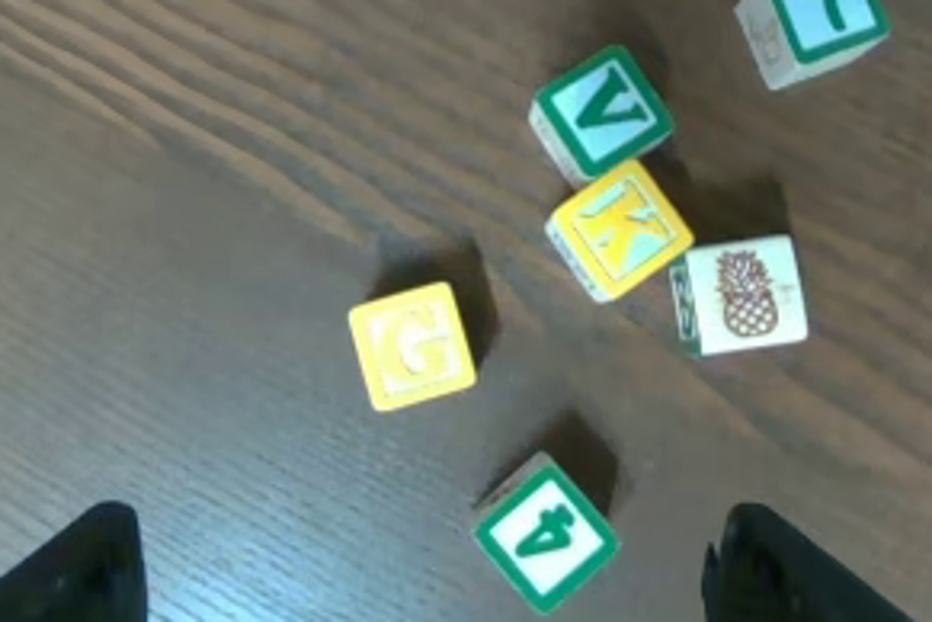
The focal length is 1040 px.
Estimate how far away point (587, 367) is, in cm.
31.9
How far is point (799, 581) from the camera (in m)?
0.078
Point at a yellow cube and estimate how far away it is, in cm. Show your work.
Pixel: (619, 232)
Edges: (572, 265), (663, 200)
Size in the image = √((663 - 572)² + (265 - 200)²) = 112 px
True size ≈ 3.2 cm
Distance = focal length × true size / size in the image = 1040 × 3.2 / 112 = 29.7 cm
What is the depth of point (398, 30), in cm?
33.6
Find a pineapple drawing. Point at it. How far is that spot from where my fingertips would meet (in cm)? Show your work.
Where the fingertips would meet: at (406, 565), depth ≈ 9.5 cm
Pineapple drawing: at (741, 274), depth ≈ 29.1 cm
Forward = object depth - fingertip depth = 29.1 - 9.5 = 19.6 cm
Right of the fingertips ≈ 9.1 cm
Down from the fingertips ≈ -1.2 cm
Total distance = √(forward² + right² + down²) = √(19.6² + 9.1² + (-1.2)²) = 21.6 cm
